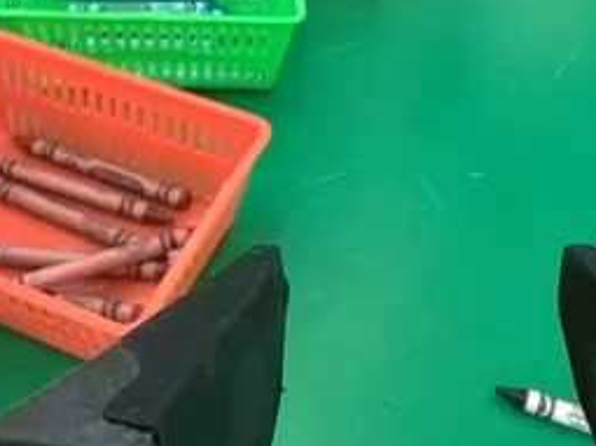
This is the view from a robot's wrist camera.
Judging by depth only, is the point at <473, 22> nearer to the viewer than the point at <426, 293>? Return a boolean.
false
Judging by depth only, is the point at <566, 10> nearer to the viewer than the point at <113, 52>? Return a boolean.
false
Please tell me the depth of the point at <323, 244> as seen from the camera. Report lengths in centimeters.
38.5 cm
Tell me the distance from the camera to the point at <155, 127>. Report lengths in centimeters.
37.3 cm
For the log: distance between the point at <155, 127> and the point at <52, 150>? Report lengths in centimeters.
6.4 cm
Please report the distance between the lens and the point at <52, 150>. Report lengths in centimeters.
39.9 cm
